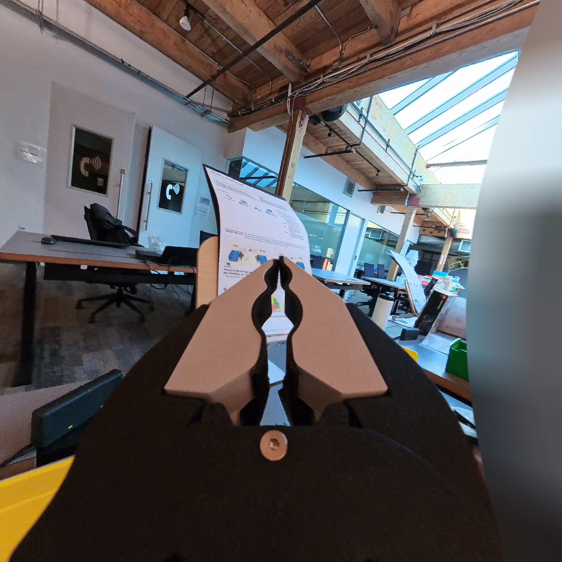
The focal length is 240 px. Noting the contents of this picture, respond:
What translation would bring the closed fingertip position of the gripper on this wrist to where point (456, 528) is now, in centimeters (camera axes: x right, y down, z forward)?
(3.0, 5.6, -11.3)

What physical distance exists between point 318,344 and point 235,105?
17.977ft

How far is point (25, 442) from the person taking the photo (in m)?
0.339

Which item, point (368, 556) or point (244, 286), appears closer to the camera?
point (368, 556)

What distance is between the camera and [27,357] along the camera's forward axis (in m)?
1.424

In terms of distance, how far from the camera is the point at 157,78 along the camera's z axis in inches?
136.54

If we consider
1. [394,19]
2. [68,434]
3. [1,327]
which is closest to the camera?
[68,434]

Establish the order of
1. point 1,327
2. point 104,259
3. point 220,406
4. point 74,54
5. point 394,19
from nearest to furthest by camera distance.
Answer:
point 220,406, point 104,259, point 1,327, point 394,19, point 74,54

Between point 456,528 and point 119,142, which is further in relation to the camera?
point 119,142

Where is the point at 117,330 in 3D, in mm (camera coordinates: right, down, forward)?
(-1439, 433, 2072)

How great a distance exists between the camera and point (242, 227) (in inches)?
21.15

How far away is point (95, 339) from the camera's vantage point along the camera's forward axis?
1.866 metres

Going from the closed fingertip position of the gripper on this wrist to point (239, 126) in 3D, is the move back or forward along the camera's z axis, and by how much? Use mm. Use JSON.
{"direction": "forward", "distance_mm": 4088}

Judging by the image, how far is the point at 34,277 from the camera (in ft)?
4.561

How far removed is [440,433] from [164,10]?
4.547 meters

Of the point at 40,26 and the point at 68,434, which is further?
the point at 40,26

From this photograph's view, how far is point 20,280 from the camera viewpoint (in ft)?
8.753

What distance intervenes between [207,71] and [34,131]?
242.5 centimetres

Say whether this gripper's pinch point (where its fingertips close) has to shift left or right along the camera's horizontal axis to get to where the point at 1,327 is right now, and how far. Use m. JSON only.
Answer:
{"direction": "left", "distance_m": 2.079}

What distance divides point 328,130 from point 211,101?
2.230 m

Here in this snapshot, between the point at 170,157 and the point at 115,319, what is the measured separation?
117.13 inches

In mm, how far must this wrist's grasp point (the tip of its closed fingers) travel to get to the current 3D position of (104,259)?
1562

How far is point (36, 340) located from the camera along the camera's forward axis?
5.552 ft

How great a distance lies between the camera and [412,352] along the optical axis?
0.791m

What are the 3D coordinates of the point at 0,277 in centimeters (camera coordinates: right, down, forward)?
(-312.6, -4.1, 262.9)

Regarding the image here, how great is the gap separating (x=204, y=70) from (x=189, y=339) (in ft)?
15.652

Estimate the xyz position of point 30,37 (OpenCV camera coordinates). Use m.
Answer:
(-2.914, -2.836, 2.741)
